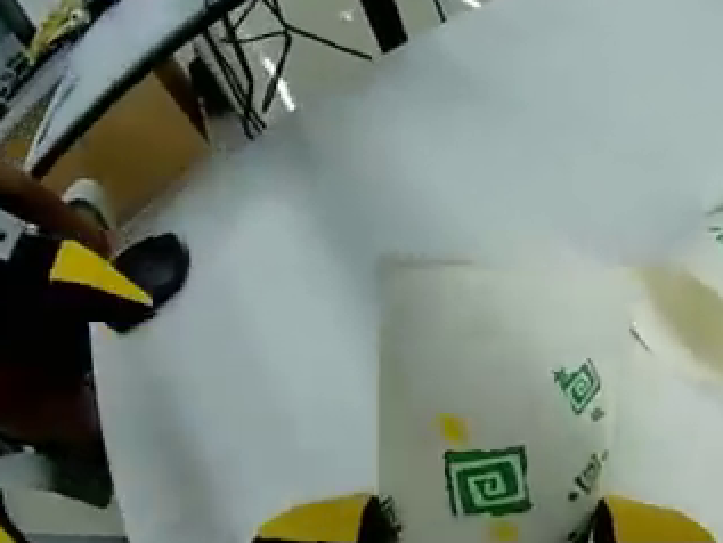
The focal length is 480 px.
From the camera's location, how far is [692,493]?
16.2 cm

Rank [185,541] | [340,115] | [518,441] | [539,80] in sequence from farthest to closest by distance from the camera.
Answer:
1. [340,115]
2. [539,80]
3. [185,541]
4. [518,441]

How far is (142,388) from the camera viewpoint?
1.086 ft

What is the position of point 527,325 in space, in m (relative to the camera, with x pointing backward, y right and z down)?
(-0.087, 0.032, 0.010)

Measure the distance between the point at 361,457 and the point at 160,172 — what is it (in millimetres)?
1731

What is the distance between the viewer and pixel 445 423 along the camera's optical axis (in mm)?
90

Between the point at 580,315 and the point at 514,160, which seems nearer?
the point at 580,315

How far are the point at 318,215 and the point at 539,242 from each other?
0.518ft

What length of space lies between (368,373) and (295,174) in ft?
0.61

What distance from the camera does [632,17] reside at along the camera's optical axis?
1.122 feet

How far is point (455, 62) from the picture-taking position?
383mm

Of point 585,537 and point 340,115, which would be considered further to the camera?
point 340,115

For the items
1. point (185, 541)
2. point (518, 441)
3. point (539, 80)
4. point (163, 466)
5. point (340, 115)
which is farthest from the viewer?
point (340, 115)

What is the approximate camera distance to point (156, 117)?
156.3 cm

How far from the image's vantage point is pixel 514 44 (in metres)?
0.37

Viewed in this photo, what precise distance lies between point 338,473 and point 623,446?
5.77 inches

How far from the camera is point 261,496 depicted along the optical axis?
0.823 feet

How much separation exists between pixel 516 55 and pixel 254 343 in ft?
1.01

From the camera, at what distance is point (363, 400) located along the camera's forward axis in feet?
0.84

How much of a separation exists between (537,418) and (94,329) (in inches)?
16.53

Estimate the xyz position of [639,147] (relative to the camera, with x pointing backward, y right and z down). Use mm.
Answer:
(-267, 179, -84)

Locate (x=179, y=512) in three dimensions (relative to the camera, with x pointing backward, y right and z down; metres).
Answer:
(-0.267, -0.127, 0.150)

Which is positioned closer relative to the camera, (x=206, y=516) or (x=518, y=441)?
(x=518, y=441)
